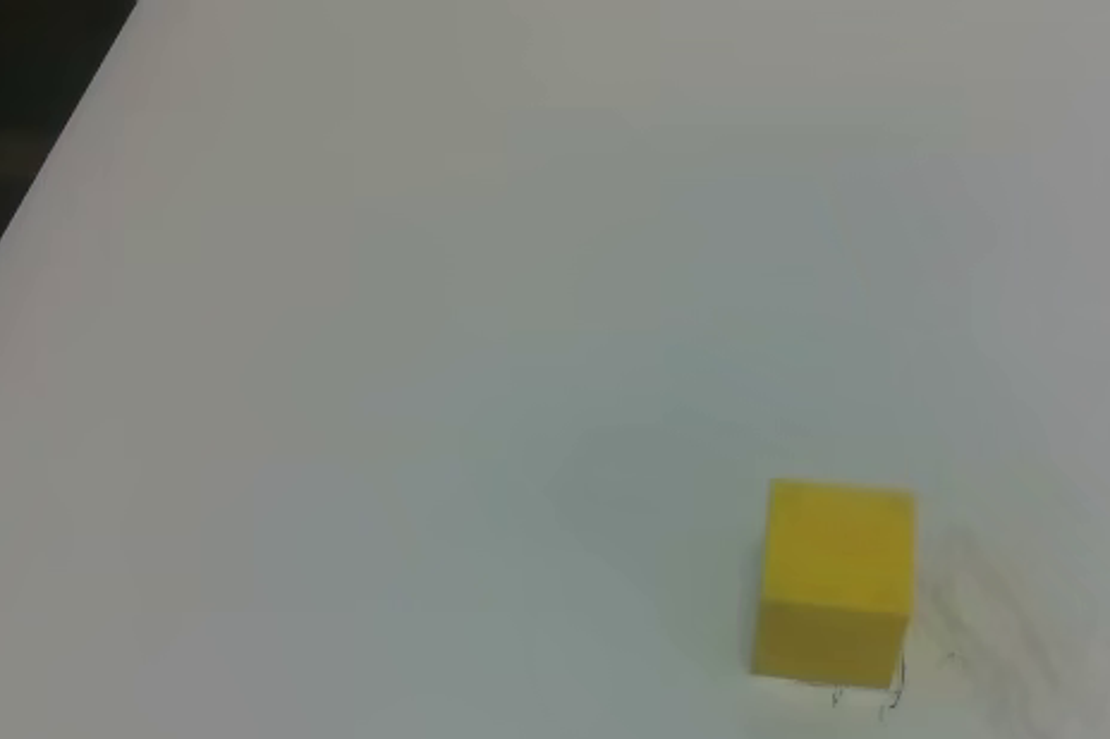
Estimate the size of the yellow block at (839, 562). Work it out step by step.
Actual size ≈ 5.6 cm
Edge pixels: (825, 686), (848, 486)
Size in the image = √((848 − 825)² + (686 − 486)²) = 201 px
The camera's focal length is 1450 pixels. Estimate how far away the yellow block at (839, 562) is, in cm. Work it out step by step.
Depth = focal length × actual size ÷ size in the image = 1450 × 5.6 ÷ 201 = 40.4 cm
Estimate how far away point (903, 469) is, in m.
0.45
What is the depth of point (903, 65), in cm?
57.1
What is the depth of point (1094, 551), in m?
0.44
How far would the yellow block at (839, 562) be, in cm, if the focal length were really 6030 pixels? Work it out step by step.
Depth = focal length × actual size ÷ size in the image = 6030 × 5.6 ÷ 201 = 168.0 cm
